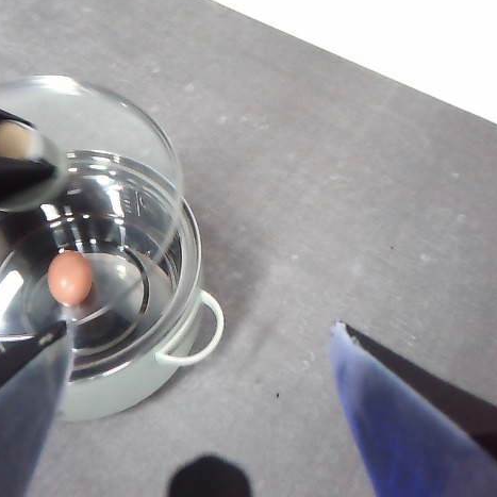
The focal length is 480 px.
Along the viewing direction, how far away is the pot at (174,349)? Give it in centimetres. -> 41.1 centimetres.
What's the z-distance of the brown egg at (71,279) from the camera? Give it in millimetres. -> 459 millimetres.
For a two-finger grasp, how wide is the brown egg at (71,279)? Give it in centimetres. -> 4.1 centimetres.
